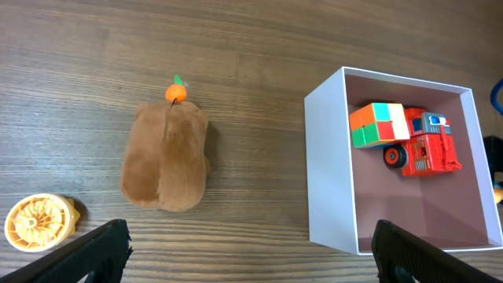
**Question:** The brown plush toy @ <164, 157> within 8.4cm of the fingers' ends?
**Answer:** No

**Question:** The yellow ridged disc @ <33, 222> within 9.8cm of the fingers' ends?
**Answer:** No

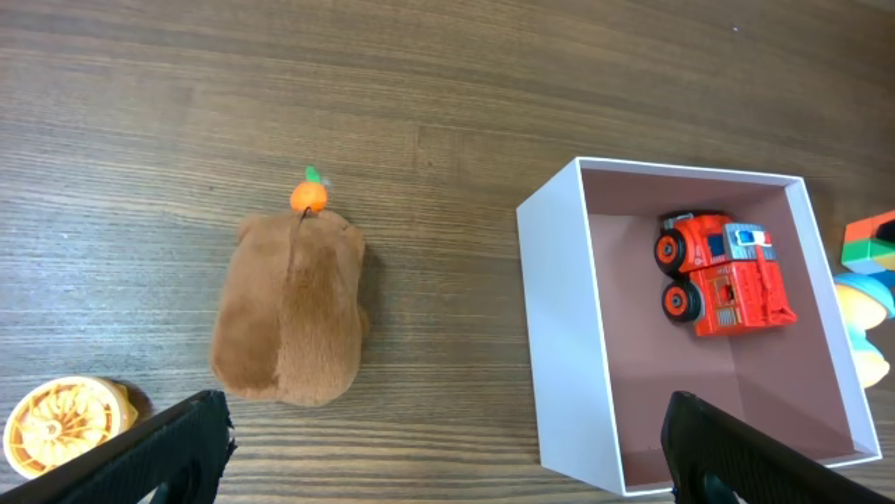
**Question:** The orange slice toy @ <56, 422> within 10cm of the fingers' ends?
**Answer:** No

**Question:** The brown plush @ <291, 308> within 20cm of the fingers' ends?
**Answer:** Yes

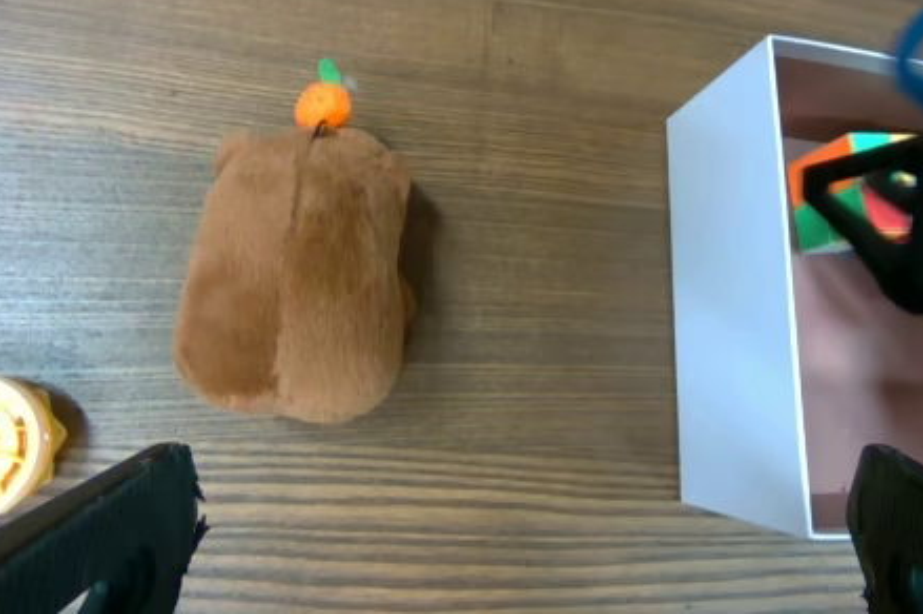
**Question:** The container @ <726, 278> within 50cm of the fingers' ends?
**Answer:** Yes

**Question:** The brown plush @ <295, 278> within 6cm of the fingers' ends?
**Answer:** No

